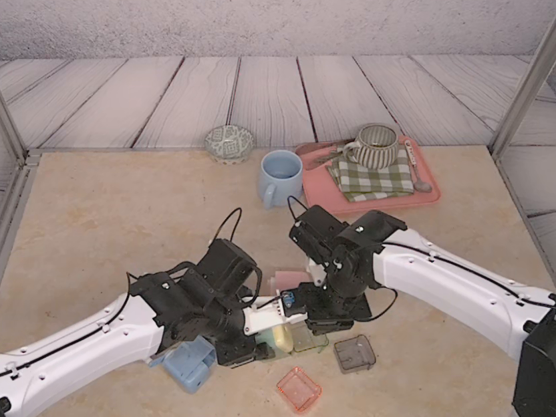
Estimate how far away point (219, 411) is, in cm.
84.1
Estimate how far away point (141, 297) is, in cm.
56.5
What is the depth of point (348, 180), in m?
1.153
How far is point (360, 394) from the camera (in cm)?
86.1
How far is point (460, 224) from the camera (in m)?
1.098
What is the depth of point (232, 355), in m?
0.700
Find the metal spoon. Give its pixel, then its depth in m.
(422, 188), 1.144 m
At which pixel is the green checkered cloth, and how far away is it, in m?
(356, 183), 1.147 m
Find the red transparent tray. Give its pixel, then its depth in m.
(295, 385), 0.870 m
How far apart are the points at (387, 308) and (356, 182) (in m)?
0.502
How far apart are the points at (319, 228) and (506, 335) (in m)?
0.263
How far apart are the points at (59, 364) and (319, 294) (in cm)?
39.2
